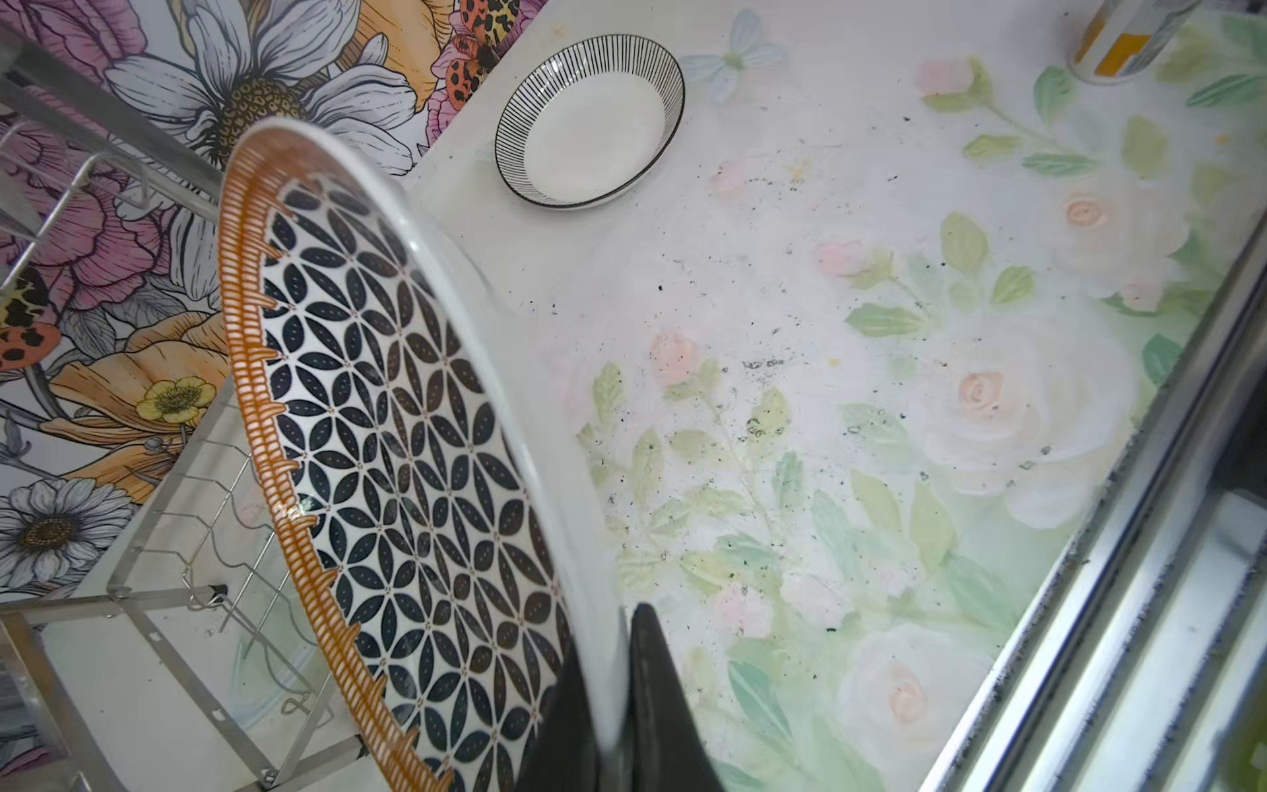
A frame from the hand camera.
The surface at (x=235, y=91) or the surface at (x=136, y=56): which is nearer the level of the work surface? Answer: The surface at (x=235, y=91)
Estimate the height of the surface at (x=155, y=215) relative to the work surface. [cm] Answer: 14.9 cm
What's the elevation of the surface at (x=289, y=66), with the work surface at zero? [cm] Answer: 14.3 cm
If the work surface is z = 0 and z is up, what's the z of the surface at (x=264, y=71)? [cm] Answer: 15.5 cm
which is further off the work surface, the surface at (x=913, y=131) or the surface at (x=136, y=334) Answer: The surface at (x=136, y=334)
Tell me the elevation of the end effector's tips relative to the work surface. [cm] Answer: 26.0 cm
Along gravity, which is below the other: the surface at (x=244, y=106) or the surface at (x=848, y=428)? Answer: The surface at (x=848, y=428)
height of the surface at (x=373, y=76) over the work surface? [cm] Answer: 8.5 cm
